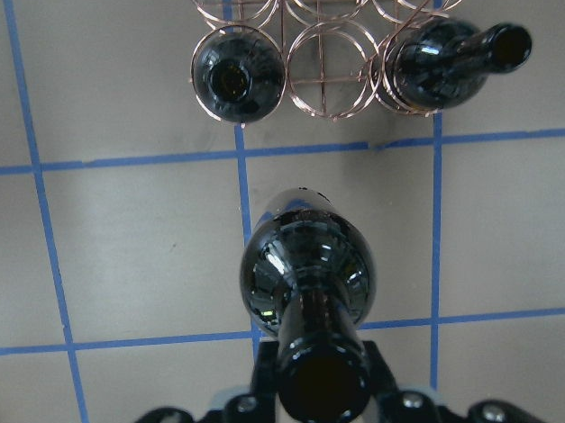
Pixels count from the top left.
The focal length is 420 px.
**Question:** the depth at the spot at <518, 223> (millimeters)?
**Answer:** 525

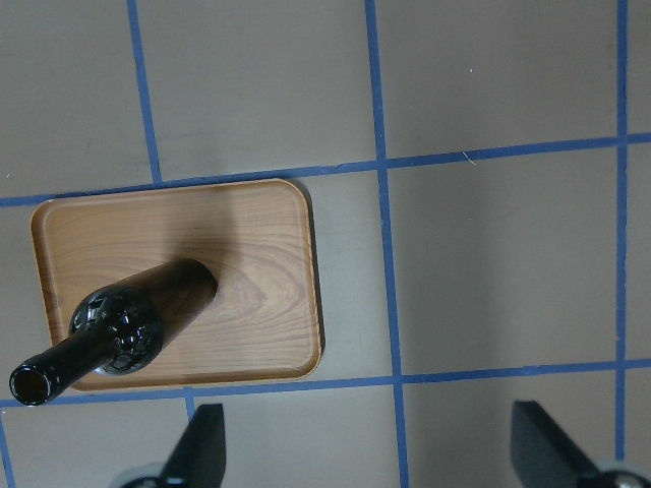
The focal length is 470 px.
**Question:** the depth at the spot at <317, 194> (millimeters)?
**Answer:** 502

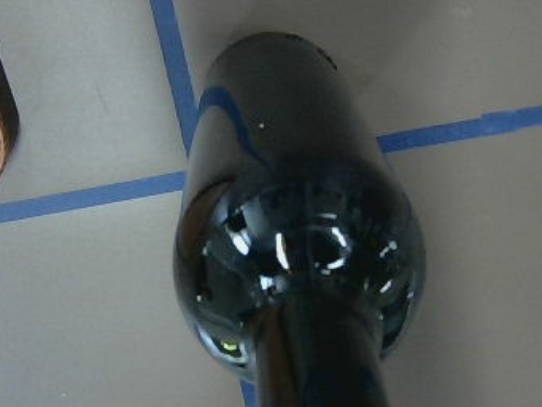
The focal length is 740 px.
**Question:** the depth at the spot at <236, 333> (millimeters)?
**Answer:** 188

